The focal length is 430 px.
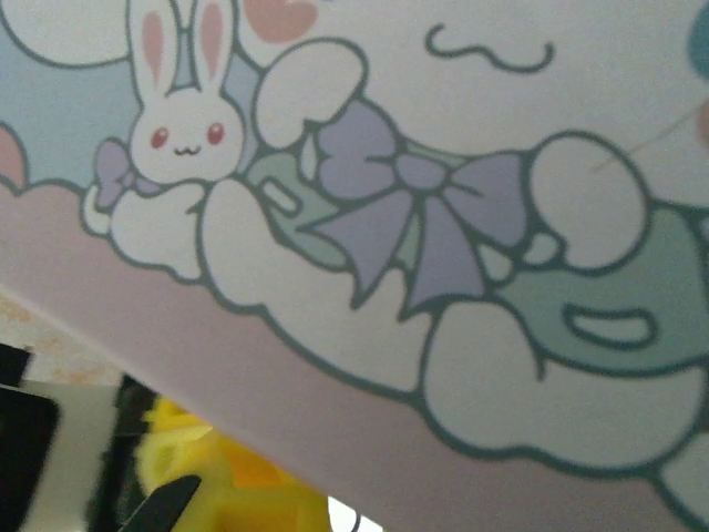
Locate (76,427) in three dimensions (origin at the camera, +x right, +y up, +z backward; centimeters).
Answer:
(-10.0, -5.8, -15.1)

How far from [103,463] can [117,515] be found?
2.1cm

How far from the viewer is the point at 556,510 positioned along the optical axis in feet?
0.17

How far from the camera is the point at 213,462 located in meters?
0.07

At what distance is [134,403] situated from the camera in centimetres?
15.6

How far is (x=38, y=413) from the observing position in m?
0.14

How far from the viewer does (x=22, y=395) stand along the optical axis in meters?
0.14

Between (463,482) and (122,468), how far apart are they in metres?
0.14

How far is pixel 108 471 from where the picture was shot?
150 millimetres

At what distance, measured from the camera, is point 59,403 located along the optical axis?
0.484 feet

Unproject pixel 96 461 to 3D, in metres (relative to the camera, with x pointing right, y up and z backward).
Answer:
(-0.096, -0.073, -0.157)

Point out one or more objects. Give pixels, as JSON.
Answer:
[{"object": "white rabbit", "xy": [177, 133]}, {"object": "lilac bow", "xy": [410, 211]}]

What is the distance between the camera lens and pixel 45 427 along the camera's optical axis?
0.14 metres
